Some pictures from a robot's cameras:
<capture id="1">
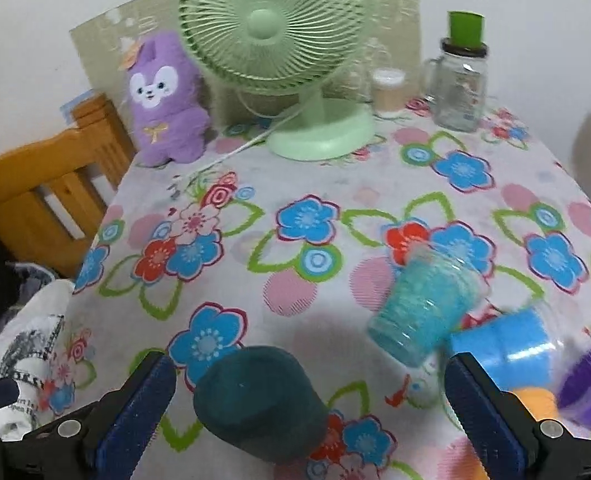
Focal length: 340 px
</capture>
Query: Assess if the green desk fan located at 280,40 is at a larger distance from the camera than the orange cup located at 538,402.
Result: yes
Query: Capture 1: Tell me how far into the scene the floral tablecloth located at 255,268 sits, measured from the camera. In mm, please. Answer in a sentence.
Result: The camera is separated from the floral tablecloth located at 255,268 by 365 mm.
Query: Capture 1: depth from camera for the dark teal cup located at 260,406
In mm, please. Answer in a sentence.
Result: The dark teal cup located at 260,406 is at a depth of 156 mm.
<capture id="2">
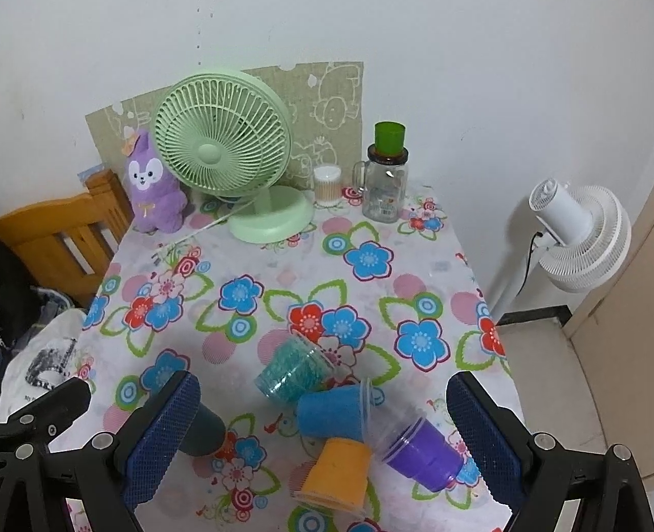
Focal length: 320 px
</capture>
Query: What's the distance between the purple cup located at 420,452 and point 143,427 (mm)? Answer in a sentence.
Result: The straight-line distance between the purple cup located at 420,452 and point 143,427 is 279 mm.
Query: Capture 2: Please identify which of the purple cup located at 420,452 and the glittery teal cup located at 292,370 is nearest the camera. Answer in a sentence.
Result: Of the glittery teal cup located at 292,370 and the purple cup located at 420,452, the one nearer the lens is the purple cup.
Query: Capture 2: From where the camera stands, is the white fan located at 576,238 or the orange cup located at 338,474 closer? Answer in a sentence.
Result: For the white fan located at 576,238 versus the orange cup located at 338,474, closer to the camera is the orange cup.
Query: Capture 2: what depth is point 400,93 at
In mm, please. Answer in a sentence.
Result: The distance between the lens and point 400,93 is 556 mm.
